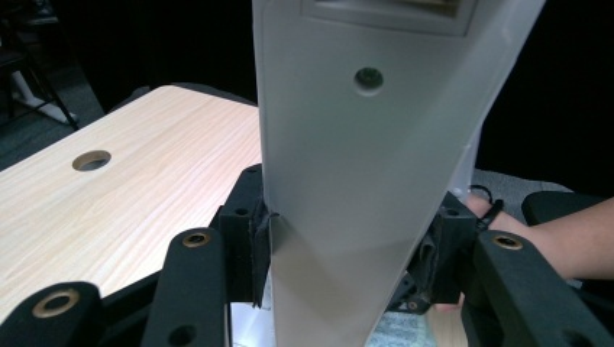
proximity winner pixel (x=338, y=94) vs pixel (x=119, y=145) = Pixel (x=338, y=94).
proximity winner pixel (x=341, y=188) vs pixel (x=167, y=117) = Pixel (x=341, y=188).
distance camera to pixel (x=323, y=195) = 0.080 metres.
